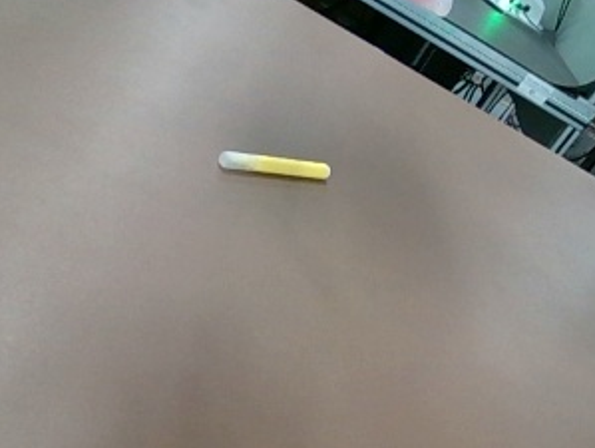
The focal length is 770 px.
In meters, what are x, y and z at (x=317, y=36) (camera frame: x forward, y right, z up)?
(1.235, 0.031, 0.294)

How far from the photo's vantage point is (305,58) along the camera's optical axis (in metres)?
1.117

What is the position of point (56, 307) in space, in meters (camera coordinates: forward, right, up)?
(0.463, -0.146, -0.051)

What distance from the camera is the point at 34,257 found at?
0.491 m

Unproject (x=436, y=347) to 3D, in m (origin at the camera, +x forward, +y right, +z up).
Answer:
(0.651, 0.118, -0.105)

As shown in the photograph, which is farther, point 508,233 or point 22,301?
point 508,233

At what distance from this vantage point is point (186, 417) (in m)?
0.445

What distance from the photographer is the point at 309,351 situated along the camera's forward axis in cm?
55.6

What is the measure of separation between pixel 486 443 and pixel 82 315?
0.314 meters

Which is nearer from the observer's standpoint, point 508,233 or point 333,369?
point 333,369

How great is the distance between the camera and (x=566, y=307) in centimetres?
86.1

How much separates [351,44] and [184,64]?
50.5 centimetres

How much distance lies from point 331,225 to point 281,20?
573 millimetres

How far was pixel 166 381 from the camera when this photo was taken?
46.1cm

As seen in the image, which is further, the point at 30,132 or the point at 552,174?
the point at 552,174

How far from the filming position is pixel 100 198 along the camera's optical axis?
58.1 cm

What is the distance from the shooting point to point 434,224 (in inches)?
34.02

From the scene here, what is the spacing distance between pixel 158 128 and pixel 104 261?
0.226m

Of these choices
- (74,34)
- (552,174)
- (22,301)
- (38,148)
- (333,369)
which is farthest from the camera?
(552,174)

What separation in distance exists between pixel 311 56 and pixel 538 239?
0.419 meters

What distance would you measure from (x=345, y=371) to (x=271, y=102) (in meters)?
0.437

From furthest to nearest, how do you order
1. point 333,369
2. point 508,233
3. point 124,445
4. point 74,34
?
point 508,233 → point 74,34 → point 333,369 → point 124,445

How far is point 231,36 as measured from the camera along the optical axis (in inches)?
40.48
